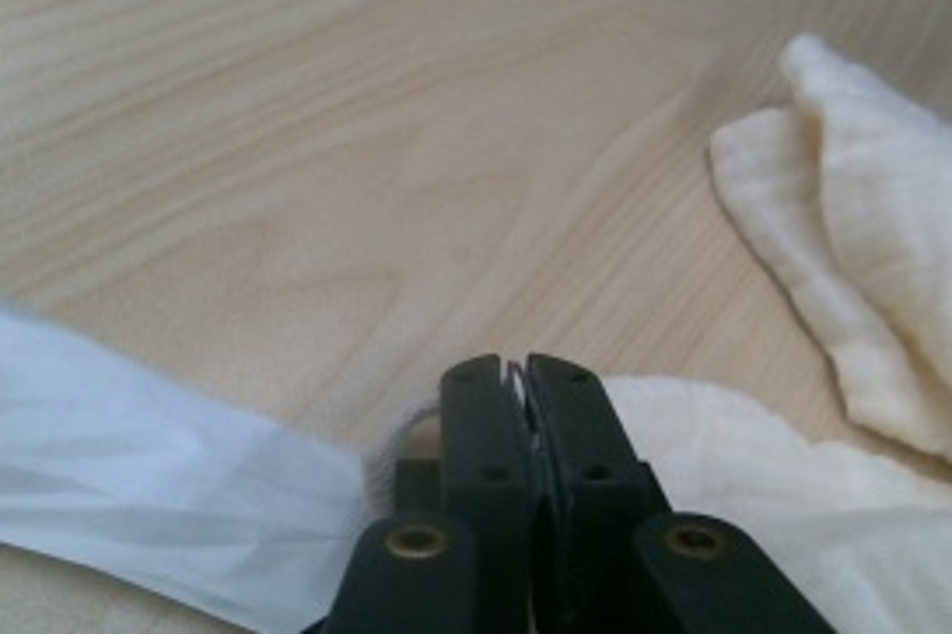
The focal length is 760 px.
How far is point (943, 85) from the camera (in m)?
0.242
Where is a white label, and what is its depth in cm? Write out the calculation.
Location: (50, 439)
Opposite edges: (22, 546), (92, 341)
Apparent size = √((92 - 22)² + (546 - 341)²) = 217 px
True size ≈ 2.9 cm
Distance = focal length × true size / apparent size = 760 × 2.9 / 217 = 10.2 cm
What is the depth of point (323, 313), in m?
0.122
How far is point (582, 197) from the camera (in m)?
0.157
